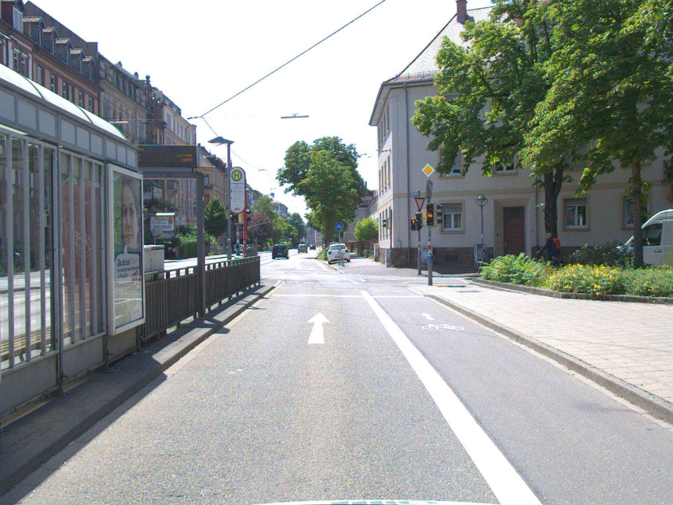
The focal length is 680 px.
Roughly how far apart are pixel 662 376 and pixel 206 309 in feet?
28.0

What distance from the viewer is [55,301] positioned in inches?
245

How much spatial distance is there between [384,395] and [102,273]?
11.1ft

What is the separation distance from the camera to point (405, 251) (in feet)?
130

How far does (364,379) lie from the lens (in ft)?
25.5

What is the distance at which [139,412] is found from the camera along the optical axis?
6.44 m

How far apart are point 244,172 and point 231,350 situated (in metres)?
11.6

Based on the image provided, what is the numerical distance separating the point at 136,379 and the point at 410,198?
32869mm

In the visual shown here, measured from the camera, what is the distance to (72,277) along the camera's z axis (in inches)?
261

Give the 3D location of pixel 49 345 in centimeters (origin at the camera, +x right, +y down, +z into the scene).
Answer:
(-256, 79, 610)

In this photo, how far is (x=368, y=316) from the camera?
49.0 feet

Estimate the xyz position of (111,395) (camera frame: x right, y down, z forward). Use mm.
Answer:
(-2208, 1340, 6706)

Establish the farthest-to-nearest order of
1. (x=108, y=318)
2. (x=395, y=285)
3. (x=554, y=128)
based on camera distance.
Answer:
(x=395, y=285) > (x=554, y=128) > (x=108, y=318)

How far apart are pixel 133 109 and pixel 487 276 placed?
62.9 m

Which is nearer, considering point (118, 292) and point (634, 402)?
point (634, 402)

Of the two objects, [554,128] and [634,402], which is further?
[554,128]

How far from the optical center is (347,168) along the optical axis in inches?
2756

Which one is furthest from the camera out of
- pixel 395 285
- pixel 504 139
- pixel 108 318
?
pixel 504 139

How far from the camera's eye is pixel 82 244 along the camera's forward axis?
22.9 feet

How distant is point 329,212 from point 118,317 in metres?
61.7

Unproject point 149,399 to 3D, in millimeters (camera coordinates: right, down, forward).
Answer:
(-1890, 1418, 6935)

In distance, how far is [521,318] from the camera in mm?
13250

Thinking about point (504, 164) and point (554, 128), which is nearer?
point (554, 128)
